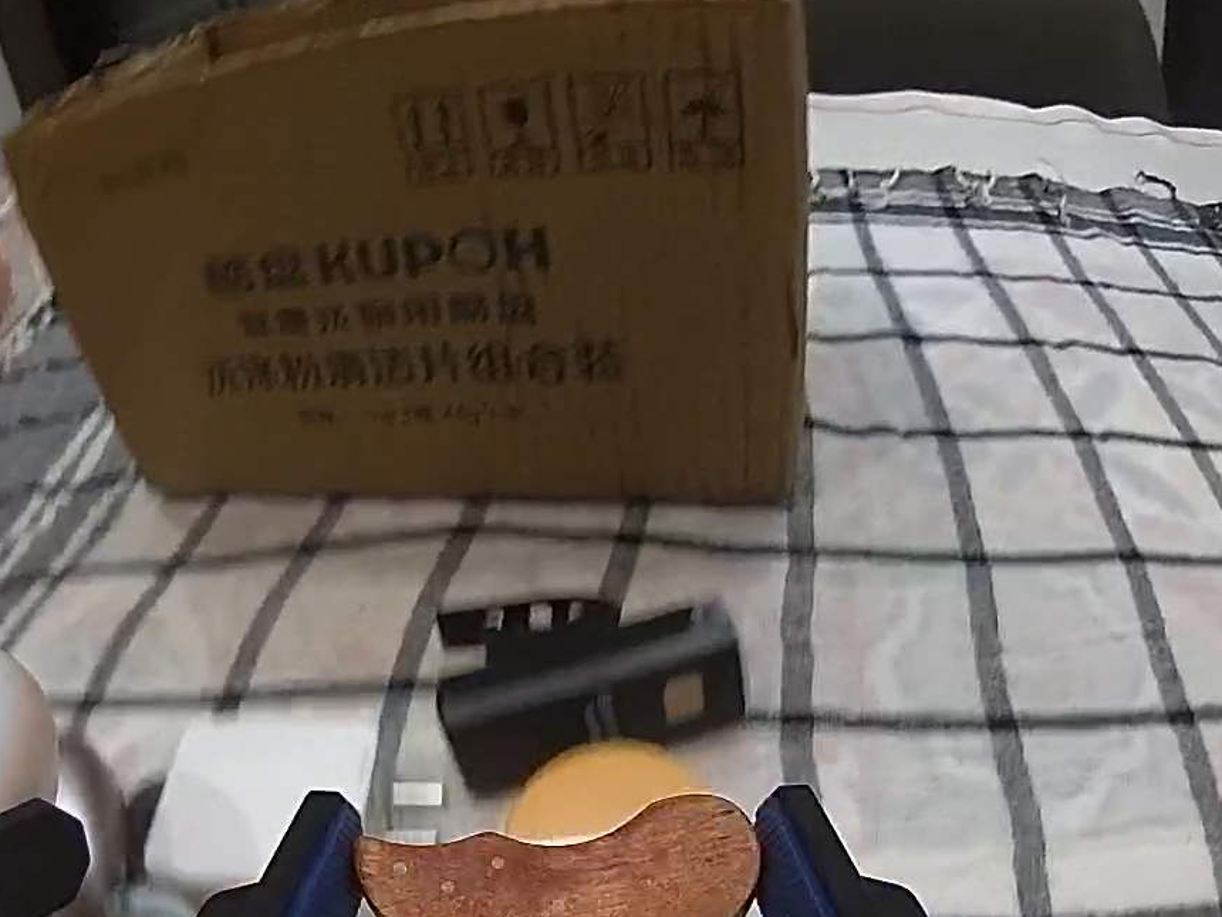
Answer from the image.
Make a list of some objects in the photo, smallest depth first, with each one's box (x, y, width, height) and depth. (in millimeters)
- white charger: [142, 709, 235, 188], 190 mm
- black plastic device: [436, 597, 310, 196], 192 mm

